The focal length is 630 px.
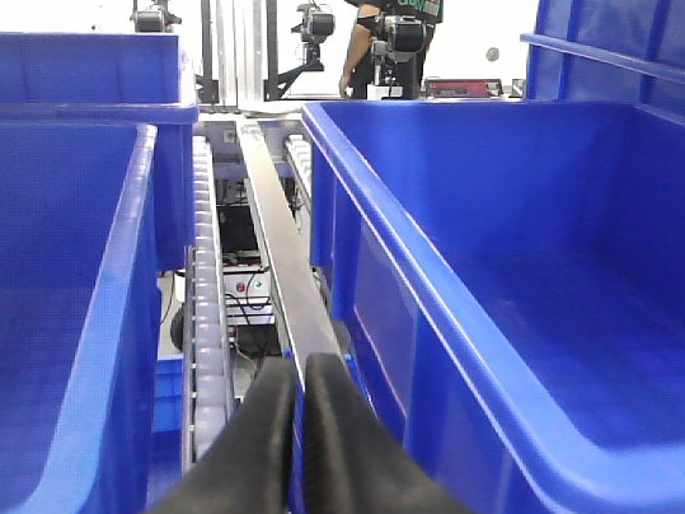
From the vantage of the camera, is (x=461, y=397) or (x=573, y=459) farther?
(x=461, y=397)

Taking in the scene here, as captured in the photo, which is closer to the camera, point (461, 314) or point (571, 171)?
point (461, 314)

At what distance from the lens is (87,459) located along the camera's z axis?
0.571 ft

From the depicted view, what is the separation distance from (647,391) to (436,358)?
0.26 m

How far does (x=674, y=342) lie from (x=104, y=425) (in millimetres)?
500

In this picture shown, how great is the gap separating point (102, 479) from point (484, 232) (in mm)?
543

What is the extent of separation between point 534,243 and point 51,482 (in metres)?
0.61

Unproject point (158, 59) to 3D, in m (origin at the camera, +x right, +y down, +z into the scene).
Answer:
(-0.272, -0.292, 0.906)

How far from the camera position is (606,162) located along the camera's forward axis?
667 mm

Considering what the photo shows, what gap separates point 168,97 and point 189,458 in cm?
64.6

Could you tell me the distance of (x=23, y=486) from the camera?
0.36 meters

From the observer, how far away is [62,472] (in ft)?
0.55

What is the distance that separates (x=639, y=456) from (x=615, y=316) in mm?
439

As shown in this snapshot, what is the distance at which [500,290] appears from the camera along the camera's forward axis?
0.62 m

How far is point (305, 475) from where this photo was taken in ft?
0.38

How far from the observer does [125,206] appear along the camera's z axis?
36.2cm

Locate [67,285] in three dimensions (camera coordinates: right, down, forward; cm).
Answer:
(-25.1, 2.6, 56.1)

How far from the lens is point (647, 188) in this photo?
630 millimetres

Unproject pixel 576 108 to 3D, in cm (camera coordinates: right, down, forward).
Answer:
(23.1, -14.8, 64.0)

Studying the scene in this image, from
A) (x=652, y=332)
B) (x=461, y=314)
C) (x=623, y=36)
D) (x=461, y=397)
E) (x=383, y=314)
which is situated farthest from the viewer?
(x=623, y=36)

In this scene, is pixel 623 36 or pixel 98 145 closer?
pixel 98 145

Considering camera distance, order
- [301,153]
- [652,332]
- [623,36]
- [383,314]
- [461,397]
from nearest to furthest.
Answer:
1. [461,397]
2. [383,314]
3. [652,332]
4. [623,36]
5. [301,153]

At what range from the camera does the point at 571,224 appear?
2.278ft
